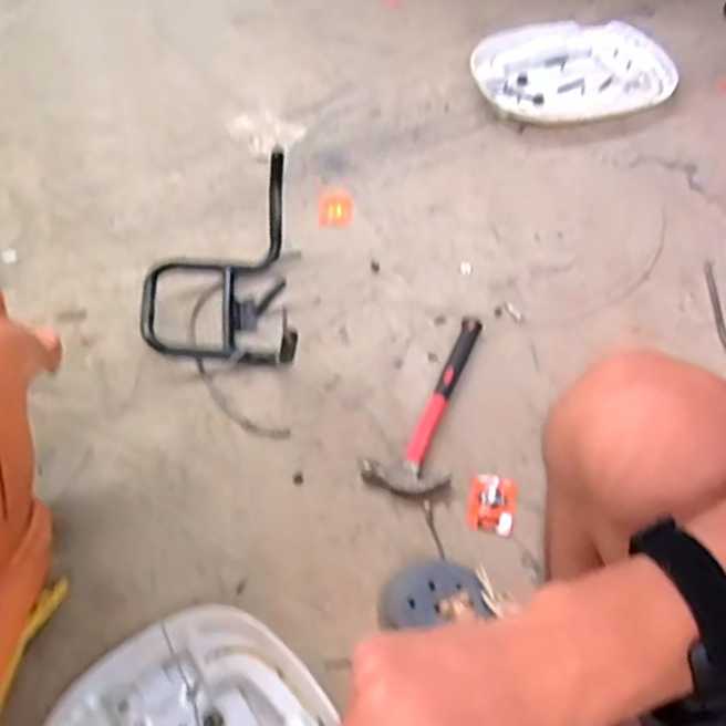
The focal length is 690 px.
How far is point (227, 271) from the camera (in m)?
0.848
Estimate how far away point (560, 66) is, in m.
1.248
